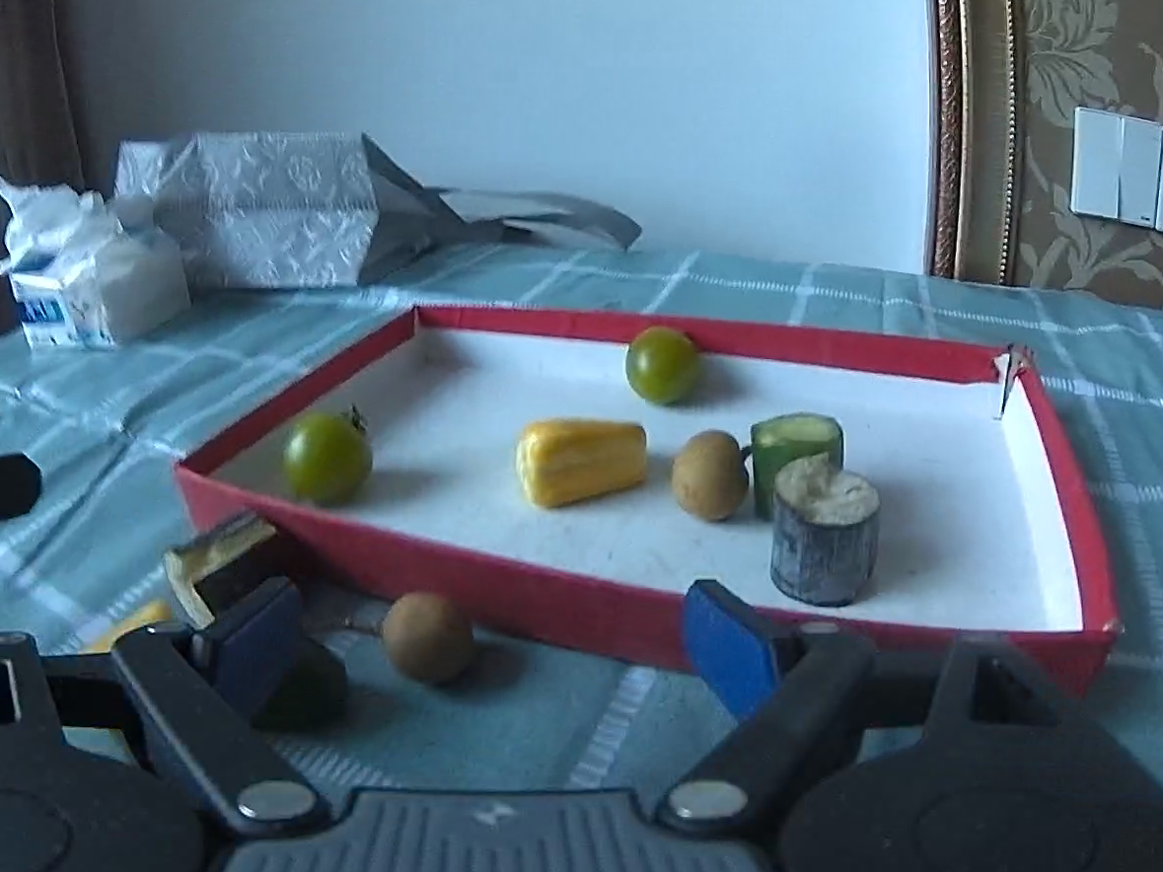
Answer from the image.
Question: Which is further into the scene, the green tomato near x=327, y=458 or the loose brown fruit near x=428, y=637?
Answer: The green tomato.

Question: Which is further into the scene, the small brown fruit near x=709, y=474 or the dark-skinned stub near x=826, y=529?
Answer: The small brown fruit.

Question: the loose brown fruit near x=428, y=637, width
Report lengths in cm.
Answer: 2.8cm.

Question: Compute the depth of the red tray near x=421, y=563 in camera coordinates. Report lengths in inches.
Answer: 8.3in.

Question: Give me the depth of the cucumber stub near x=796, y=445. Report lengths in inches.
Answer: 9.0in.

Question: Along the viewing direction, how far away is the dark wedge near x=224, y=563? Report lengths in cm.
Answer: 21.6cm.

